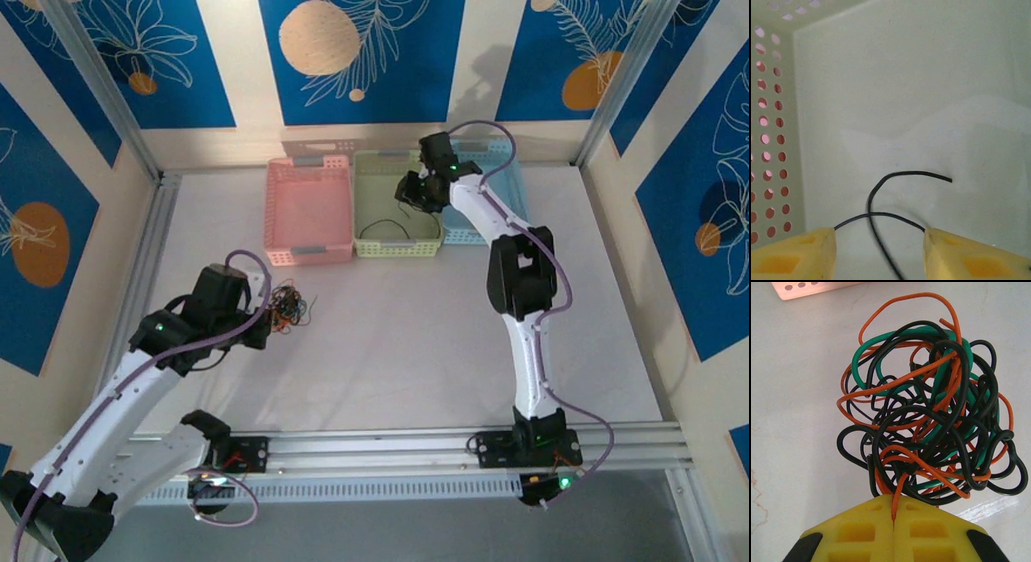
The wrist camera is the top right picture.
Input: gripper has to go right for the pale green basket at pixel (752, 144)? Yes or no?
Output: no
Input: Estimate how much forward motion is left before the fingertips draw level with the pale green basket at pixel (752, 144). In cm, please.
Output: 10.0 centimetres along the approach axis.
